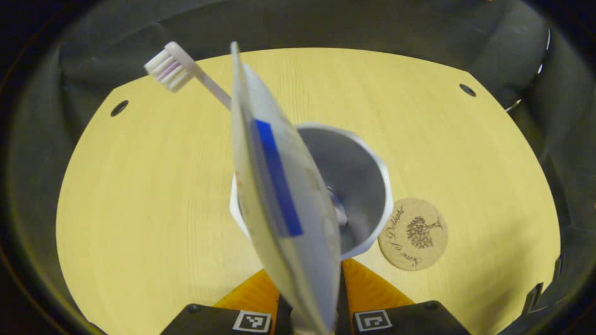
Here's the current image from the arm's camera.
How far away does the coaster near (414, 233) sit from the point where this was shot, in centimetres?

Its depth is about 19.8 cm.

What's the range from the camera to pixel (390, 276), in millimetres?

Estimated at 174 mm.

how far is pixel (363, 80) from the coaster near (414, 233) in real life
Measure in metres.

They're about 0.311 m apart.

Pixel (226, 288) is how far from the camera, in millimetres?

Estimated at 167 mm.

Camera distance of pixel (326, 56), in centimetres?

About 38.8 cm.

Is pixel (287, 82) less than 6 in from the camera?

No.

